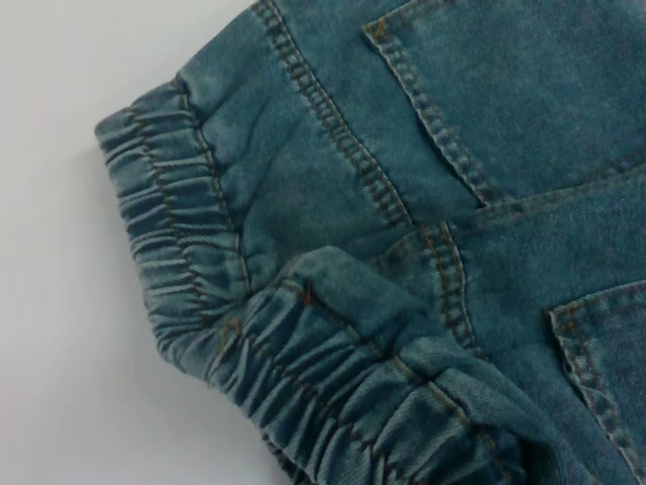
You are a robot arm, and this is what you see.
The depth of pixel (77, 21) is 31.6 centimeters.
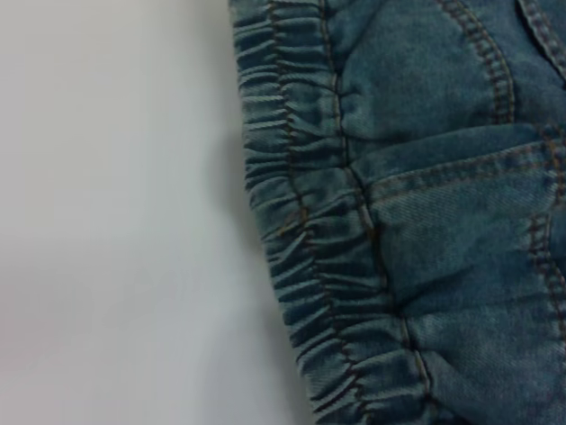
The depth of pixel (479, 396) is 19.2 centimeters.
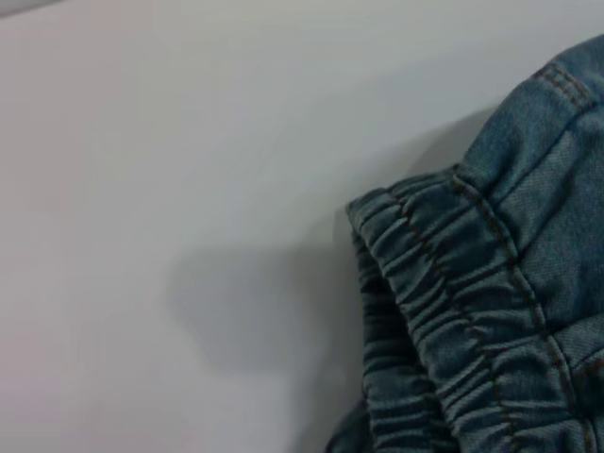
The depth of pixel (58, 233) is 26.0 centimeters.
